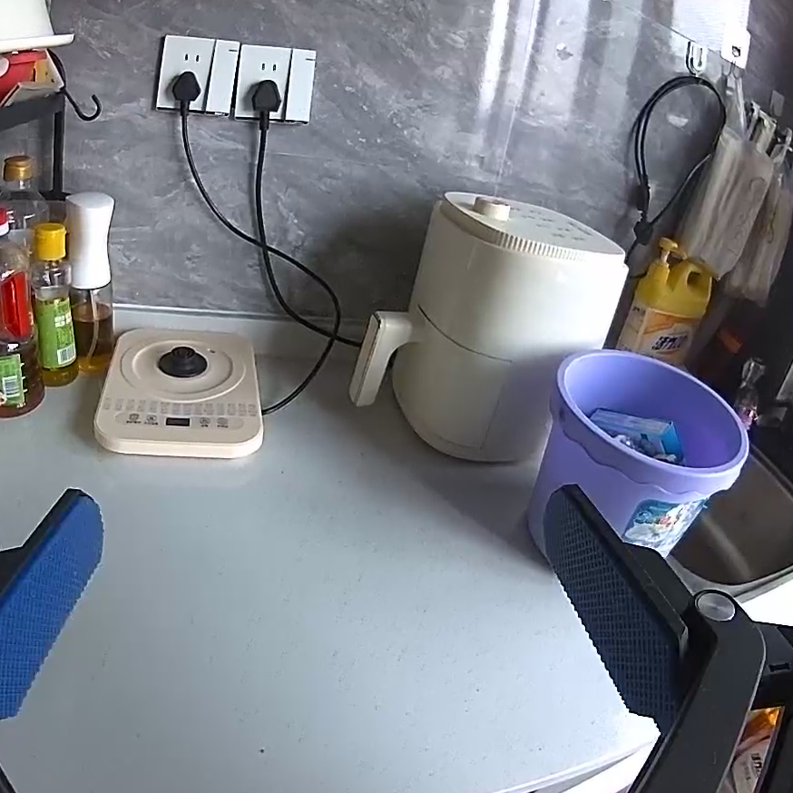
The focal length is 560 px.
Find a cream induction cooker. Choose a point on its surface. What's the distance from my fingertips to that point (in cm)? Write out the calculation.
Where the fingertips would meet: at (317, 483), depth ≈ 13.1 cm
Cream induction cooker: at (181, 392), depth ≈ 58.1 cm
Forward = object depth - fingertip depth = 58.1 - 13.1 = 45.0 cm
Right of the fingertips ≈ -14.5 cm
Down from the fingertips ≈ 2.3 cm
Distance = sqrt(forward^2 + right^2 + down^2) = sqrt(45.0^2 + (-14.5)^2 + 2.3^2) = 47.3 cm
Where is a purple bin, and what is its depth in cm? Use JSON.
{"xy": [650, 499], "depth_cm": 36.4}
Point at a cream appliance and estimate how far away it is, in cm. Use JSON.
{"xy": [519, 286], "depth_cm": 49.0}
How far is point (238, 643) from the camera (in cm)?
35.7
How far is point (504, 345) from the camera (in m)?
0.51
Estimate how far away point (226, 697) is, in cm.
31.6
